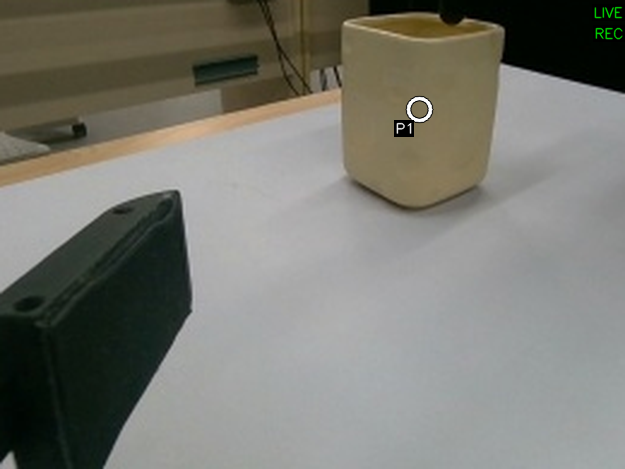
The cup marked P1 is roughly 0.099 metres across.
